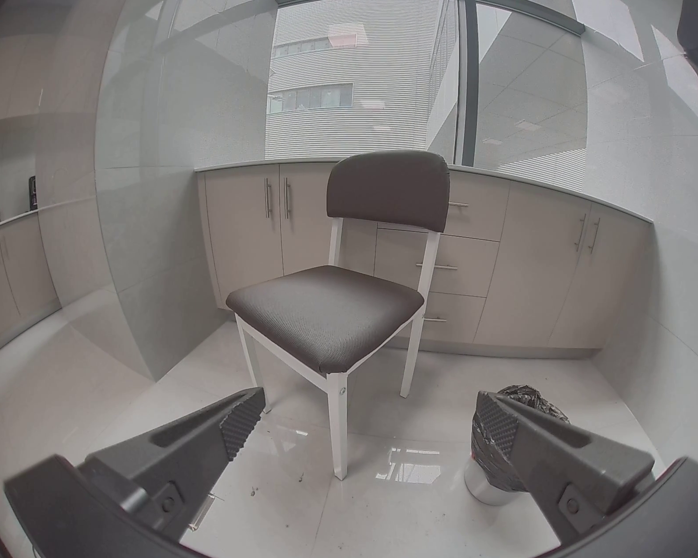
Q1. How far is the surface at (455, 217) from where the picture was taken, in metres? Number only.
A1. 0.714

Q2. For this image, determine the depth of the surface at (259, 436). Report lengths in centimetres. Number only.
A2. 60.3

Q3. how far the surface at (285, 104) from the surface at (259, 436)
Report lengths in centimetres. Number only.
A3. 165.7

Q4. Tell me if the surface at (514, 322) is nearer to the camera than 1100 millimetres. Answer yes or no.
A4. yes

